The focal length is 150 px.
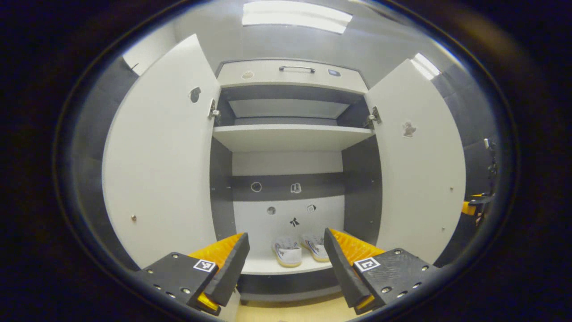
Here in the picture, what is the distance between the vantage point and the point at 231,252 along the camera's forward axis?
9.2cm

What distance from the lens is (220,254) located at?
0.085 metres
